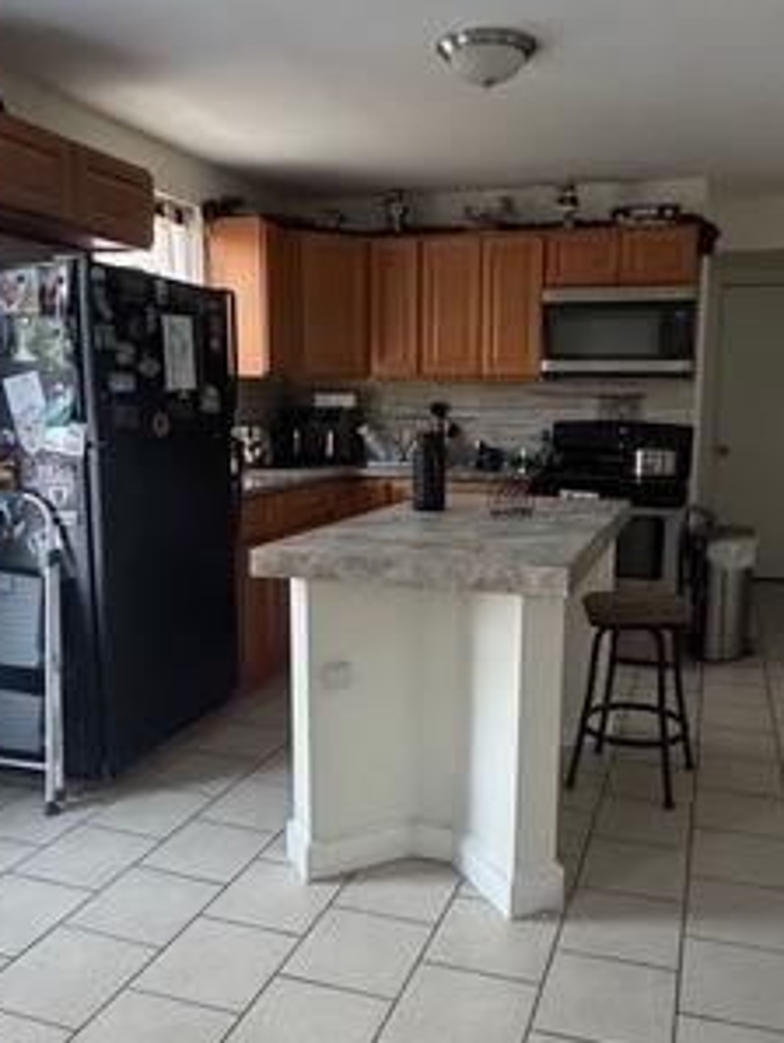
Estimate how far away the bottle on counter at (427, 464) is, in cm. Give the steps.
Opposite edges: (431, 403), (429, 512)
Actual span ≈ 34.2 cm
Span in the image = √((431 − 429)² + (512 − 403)²) = 109 px
Focal length ≈ 930 px
Distance from the camera = focal length × actual span ÷ span in the image = 930 × 34.2 ÷ 109 = 291.8 cm
